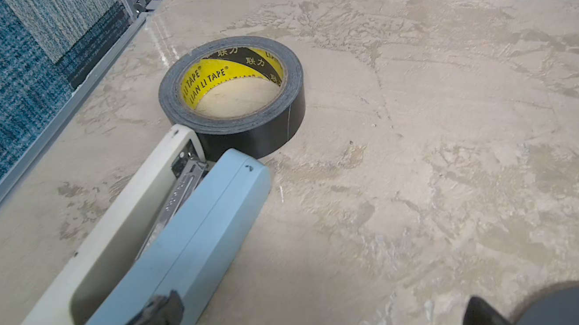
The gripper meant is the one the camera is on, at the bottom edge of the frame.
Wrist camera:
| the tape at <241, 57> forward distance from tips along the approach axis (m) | 0.19 |
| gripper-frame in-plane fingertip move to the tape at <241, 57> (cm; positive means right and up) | (-7, 3) |
